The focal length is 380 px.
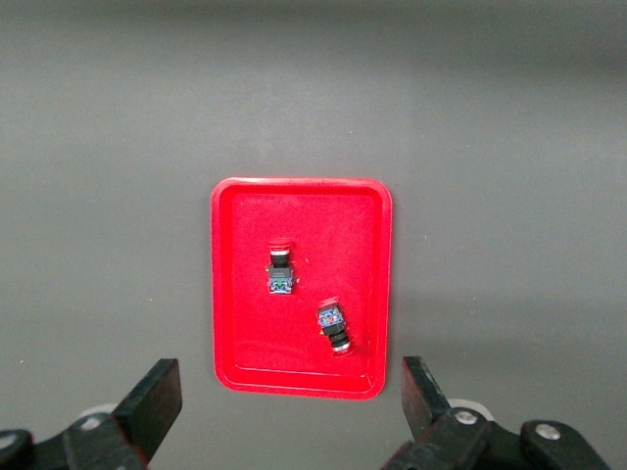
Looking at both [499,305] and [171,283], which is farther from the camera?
[171,283]

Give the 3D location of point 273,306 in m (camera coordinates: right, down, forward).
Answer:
(-0.068, 0.107, 0.601)

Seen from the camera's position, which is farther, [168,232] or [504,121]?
[168,232]

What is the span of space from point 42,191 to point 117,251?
0.158 m

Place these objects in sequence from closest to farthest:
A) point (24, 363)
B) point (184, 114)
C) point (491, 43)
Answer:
1. point (491, 43)
2. point (184, 114)
3. point (24, 363)

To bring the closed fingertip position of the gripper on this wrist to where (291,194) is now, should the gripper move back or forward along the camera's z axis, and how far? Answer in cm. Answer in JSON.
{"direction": "forward", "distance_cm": 41.0}

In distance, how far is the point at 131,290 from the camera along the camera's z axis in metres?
0.624

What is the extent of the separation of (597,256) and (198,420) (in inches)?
26.49

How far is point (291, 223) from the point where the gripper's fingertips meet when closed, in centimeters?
42.6

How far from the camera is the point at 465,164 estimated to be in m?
0.543

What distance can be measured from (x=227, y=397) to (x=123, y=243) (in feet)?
1.002

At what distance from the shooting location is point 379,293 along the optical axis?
567 mm

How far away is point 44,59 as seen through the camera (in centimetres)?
59.1

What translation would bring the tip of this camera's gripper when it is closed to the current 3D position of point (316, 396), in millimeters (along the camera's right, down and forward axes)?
(11, 181, 422)

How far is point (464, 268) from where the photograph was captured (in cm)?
56.1

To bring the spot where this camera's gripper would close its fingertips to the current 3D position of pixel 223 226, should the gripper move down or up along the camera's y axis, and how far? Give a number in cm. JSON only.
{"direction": "up", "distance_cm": 8.1}

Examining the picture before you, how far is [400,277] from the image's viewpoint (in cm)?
57.3

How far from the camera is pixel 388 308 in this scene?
0.581 m

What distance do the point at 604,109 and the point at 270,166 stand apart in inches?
18.55

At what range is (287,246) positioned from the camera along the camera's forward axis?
578 mm

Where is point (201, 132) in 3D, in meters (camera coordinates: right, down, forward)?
(-0.176, -0.163, 0.579)

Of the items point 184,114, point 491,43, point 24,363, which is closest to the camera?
point 491,43

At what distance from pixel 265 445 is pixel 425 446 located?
629 mm

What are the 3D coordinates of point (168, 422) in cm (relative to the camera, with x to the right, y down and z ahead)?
(-5.5, 6.8, 14.0)

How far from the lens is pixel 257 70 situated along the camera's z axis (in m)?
0.559

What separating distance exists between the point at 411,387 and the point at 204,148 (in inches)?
20.83

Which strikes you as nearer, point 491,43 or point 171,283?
point 491,43
